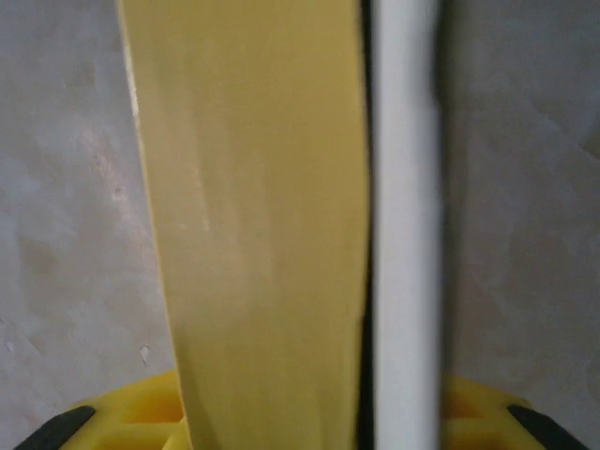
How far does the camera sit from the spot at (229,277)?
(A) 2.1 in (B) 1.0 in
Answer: A
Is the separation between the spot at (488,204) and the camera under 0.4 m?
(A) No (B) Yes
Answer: B
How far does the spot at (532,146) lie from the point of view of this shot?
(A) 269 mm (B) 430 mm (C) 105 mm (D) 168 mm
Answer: D
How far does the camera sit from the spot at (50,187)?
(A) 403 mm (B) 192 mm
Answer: B
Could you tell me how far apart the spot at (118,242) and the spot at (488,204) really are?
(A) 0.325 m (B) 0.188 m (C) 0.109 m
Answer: B
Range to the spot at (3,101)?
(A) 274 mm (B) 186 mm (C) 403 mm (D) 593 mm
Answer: B
